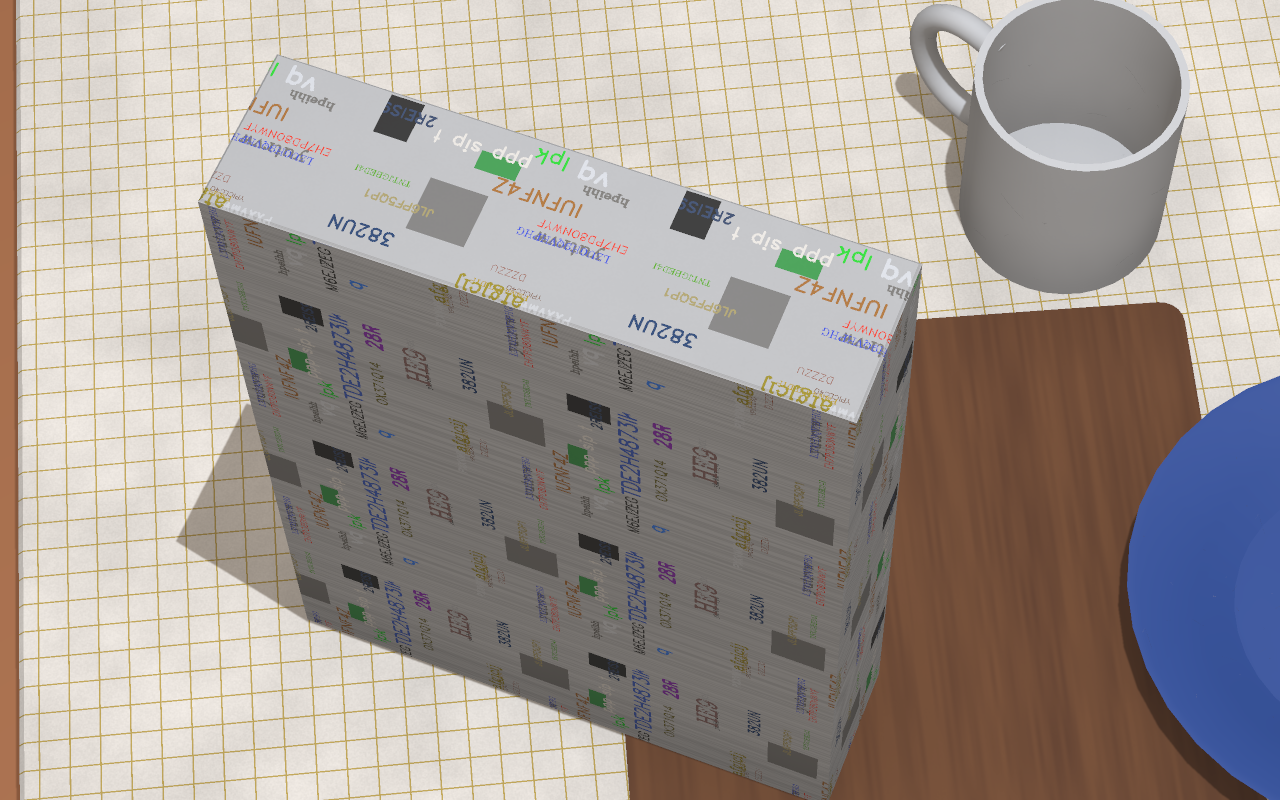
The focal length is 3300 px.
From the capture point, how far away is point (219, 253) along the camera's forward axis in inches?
37.10

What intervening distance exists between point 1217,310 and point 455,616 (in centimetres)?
31.5

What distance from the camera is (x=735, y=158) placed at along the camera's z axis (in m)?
1.256

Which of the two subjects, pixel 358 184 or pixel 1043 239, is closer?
pixel 358 184

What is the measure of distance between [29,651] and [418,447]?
0.230 meters

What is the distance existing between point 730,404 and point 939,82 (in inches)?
14.40

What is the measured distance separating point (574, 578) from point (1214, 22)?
39.6 centimetres

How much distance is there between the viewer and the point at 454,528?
3.432 feet

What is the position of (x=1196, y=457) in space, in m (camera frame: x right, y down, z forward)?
(0.197, 0.020, 1.168)

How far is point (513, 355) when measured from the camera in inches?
36.46

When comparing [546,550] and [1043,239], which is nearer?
[546,550]

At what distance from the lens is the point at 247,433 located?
120.4cm

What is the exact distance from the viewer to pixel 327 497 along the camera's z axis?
3.492 ft

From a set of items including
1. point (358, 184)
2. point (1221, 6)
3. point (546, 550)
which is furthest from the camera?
point (1221, 6)

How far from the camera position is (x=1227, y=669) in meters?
1.140

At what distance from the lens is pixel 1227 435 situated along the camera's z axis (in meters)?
1.173

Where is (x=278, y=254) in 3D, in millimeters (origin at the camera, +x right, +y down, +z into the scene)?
(-102, -41, 928)
